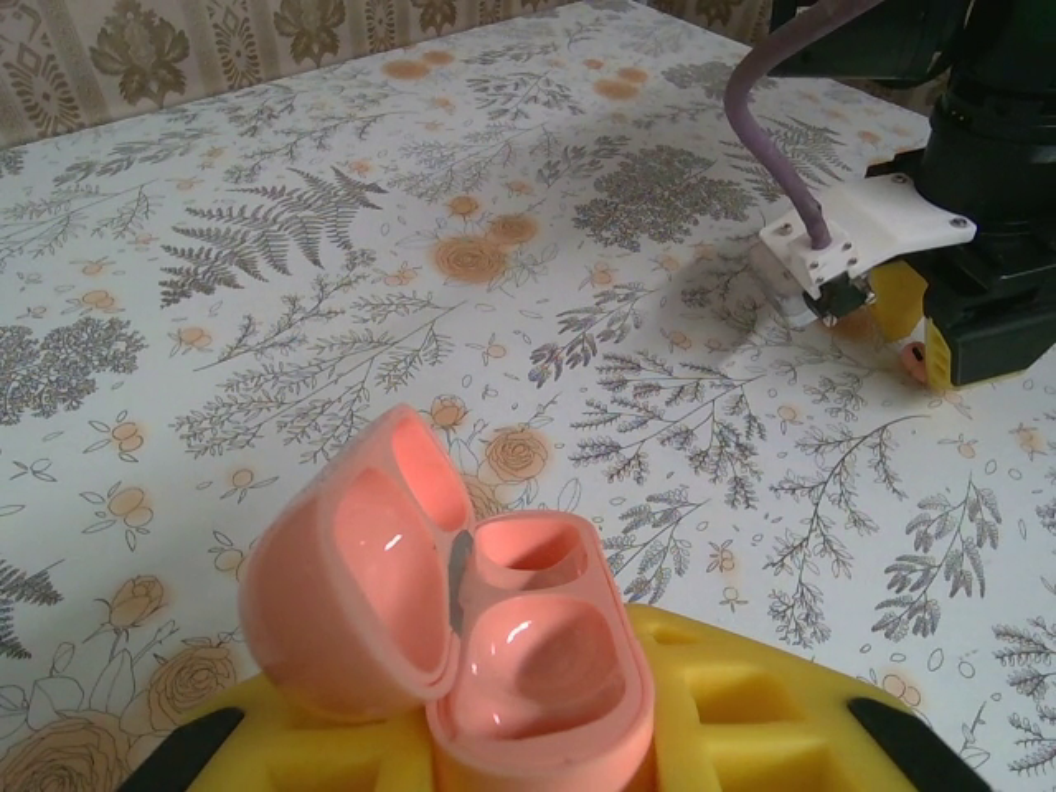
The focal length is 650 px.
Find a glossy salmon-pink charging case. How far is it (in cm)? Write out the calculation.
Pixel: (386, 606)
Edges: (283, 511), (649, 745)
Apparent size = √((649 − 283)² + (745 − 511)²) = 434 px
Real size ≈ 4.1 cm
Depth = focal length × real size ÷ apparent size = 650 × 4.1 ÷ 434 = 6.1 cm
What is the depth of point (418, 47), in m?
0.58
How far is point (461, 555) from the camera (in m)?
0.09
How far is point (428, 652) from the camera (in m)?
0.07
